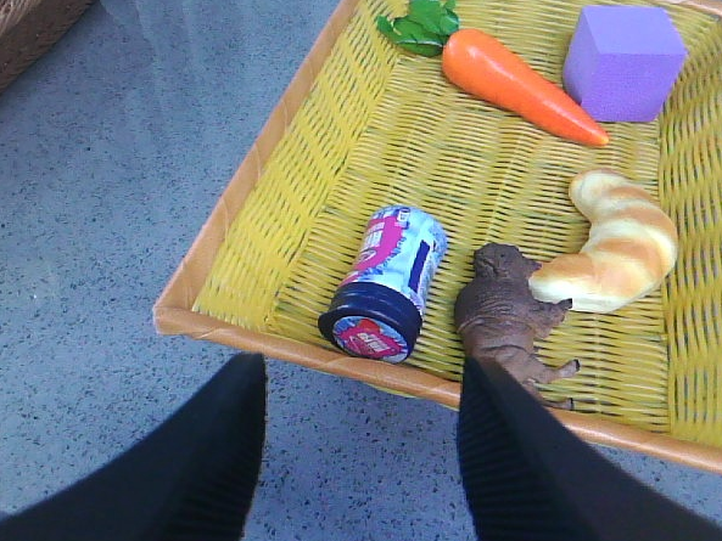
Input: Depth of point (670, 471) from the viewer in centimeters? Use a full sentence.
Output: From the lens, point (670, 471) is about 30.5 cm away.
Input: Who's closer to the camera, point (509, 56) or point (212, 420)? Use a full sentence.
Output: In the comparison between point (509, 56) and point (212, 420), the closer to the camera is point (212, 420).
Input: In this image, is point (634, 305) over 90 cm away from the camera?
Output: no
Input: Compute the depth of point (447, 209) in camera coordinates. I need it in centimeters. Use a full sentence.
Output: Point (447, 209) is at a depth of 39.5 cm.
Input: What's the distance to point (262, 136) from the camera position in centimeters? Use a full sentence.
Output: The z-distance from the camera to point (262, 136) is 32.8 cm.
